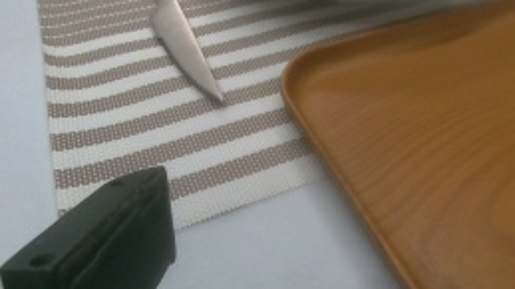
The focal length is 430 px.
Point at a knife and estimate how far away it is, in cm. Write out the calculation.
Location: (170, 22)
Opposite edges: (152, 27), (182, 12)
Span in pixels = sqrt((182 - 152)**2 + (27 - 12)**2) = 34 px
Physical span ~ 2.1 cm
Depth = focal length * physical span / span in pixels = 430 * 2.1 / 34 = 26.6 cm
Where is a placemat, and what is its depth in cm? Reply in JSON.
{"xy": [134, 120], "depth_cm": 20.7}
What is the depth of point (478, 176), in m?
0.185
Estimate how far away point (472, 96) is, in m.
0.219
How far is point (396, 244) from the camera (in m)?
0.163
